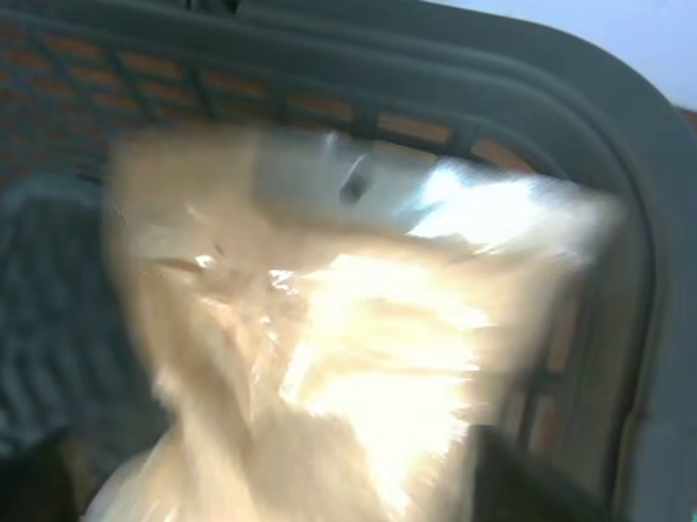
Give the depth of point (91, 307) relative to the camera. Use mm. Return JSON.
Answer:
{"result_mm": 393}
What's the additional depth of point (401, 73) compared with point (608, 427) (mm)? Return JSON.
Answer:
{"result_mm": 25}
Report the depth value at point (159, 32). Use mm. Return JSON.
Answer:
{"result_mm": 182}
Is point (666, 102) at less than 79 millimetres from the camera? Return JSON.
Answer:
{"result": false}
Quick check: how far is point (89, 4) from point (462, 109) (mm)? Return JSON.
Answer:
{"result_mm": 133}
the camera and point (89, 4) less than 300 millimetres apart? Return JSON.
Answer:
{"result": true}
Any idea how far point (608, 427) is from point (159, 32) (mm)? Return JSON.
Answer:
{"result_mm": 187}
